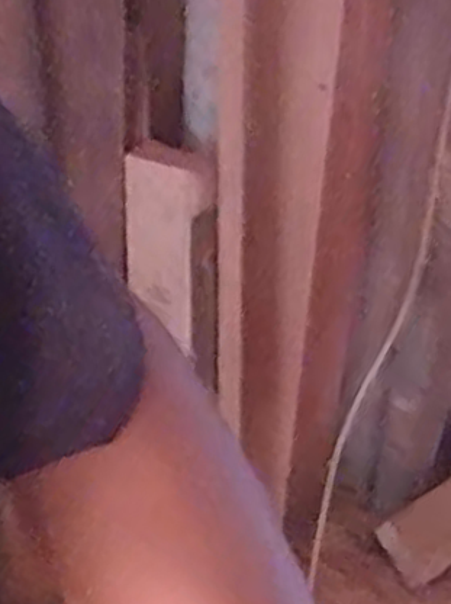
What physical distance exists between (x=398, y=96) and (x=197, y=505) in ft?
3.011

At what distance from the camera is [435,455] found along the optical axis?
5.081ft

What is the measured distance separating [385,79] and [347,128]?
0.091m

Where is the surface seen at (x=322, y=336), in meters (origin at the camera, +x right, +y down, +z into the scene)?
(0.136, 0.047, 1.370)

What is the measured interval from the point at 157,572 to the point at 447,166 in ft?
3.185

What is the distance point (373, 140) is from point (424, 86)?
170 mm

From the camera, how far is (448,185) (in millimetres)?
1254

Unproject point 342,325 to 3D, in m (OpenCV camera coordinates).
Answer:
(0.159, 0.032, 1.329)

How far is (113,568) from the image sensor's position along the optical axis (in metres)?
0.313

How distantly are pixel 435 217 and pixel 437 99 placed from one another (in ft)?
0.702

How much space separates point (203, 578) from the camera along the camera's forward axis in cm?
30.4

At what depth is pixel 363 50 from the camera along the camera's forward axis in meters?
1.093

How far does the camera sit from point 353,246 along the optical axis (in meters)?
1.303

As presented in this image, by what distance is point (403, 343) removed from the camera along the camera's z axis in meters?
1.560

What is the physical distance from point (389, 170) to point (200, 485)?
3.207 feet

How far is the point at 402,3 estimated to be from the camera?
97.9 centimetres

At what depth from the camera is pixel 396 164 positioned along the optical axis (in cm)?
121.9

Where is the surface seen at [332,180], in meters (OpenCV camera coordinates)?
(0.135, -0.153, 1.239)
